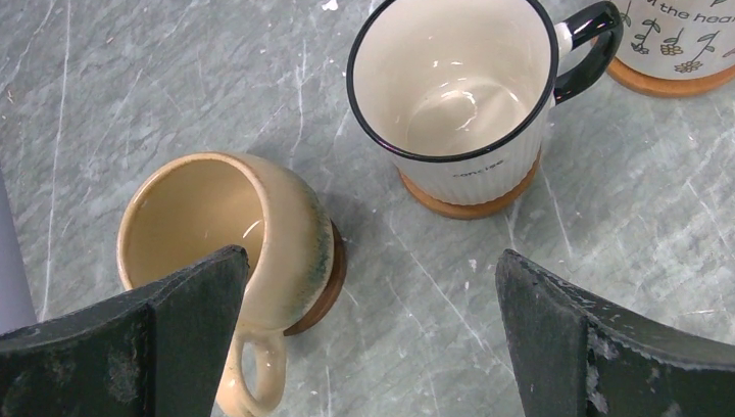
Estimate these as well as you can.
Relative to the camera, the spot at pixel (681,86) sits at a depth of 24.0 cm.
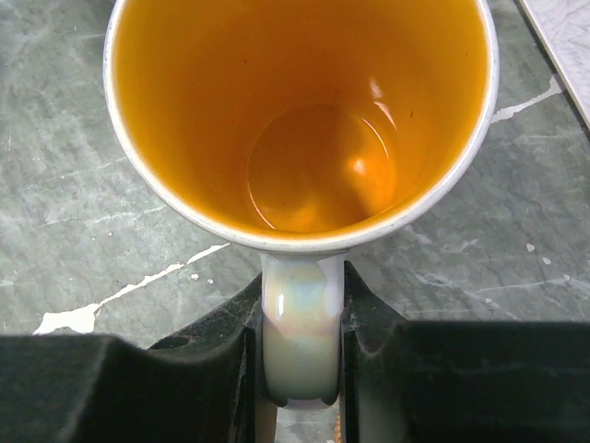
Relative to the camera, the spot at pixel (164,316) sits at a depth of 21.7 cm.
